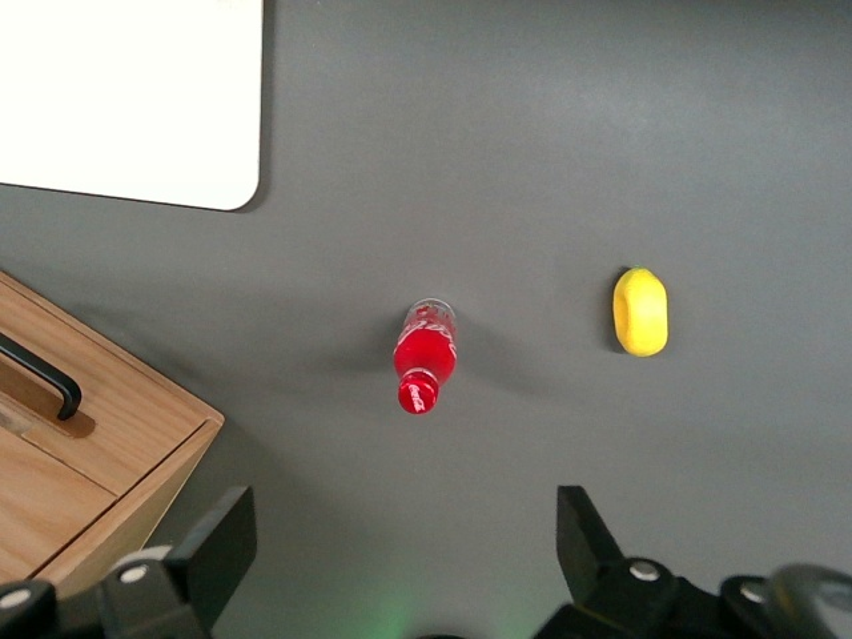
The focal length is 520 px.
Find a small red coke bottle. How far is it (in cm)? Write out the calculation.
Location: (424, 353)
Opposite edges: (394, 356), (455, 356)
Size in the image = 455 − 394 = 61 px
Physical size ≈ 5.0 cm
Distance from the camera = focal length × physical size / size in the image = 520 × 5.0 / 61 = 42.6 cm
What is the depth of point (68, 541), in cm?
35.5
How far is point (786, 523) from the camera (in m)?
0.575
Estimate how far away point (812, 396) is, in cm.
53.0
